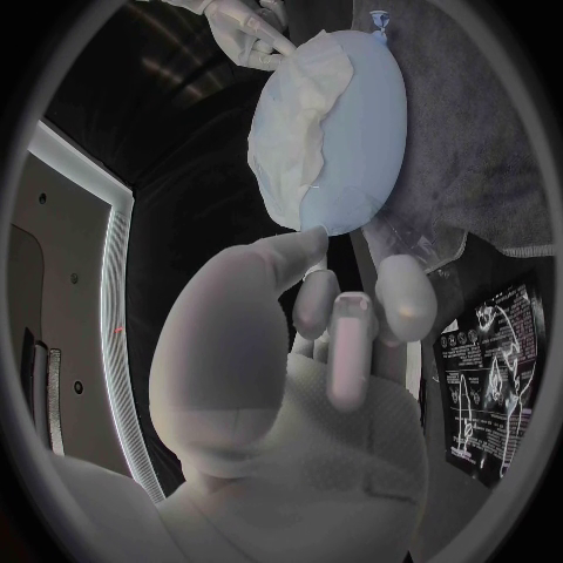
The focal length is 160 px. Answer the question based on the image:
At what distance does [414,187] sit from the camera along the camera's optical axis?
0.424 feet

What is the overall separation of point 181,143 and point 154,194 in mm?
351

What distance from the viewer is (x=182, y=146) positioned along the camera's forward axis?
822mm

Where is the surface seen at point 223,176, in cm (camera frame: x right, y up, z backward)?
(-33.9, 47.7, -78.3)

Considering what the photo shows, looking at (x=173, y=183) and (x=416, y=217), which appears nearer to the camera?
(x=416, y=217)

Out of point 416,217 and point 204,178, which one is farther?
point 204,178

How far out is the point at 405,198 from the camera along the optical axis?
151 millimetres

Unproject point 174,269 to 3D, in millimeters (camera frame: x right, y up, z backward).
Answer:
(-649, 62, -810)

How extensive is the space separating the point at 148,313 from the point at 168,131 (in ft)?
3.244

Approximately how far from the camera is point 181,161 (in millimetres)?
828

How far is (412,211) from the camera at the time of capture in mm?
145

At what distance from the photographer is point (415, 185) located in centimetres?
12.7

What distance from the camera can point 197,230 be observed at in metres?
0.796

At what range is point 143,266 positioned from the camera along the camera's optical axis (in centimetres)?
84.1

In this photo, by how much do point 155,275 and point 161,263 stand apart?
0.080 meters

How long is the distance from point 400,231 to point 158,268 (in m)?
1.150

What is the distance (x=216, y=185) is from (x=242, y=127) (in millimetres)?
344

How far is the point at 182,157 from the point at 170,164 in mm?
115

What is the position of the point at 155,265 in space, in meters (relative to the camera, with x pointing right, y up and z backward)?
(-0.831, 0.086, -0.830)

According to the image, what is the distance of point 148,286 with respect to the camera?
2.717 feet
